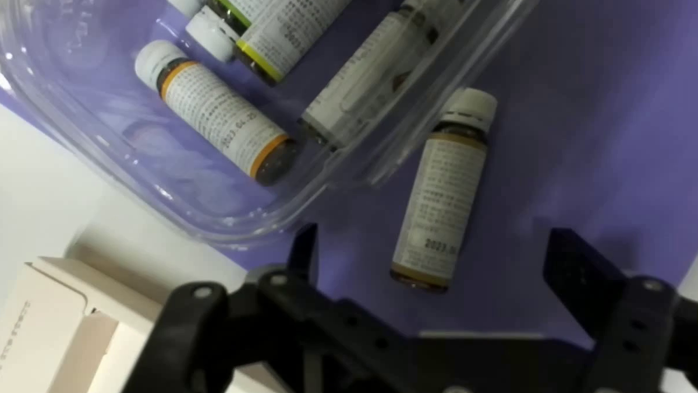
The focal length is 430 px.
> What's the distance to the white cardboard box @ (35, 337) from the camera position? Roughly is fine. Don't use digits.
eighteen centimetres
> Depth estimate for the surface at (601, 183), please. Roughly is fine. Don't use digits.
seventeen centimetres
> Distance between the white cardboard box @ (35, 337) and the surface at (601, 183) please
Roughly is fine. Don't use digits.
twenty-four centimetres
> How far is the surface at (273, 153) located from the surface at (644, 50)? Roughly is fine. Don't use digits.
sixteen centimetres
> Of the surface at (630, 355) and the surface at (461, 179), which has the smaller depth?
the surface at (630, 355)
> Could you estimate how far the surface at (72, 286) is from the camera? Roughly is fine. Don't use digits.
eighteen centimetres
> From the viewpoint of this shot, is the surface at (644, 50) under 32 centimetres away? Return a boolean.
true
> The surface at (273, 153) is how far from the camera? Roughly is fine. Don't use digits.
seventeen centimetres
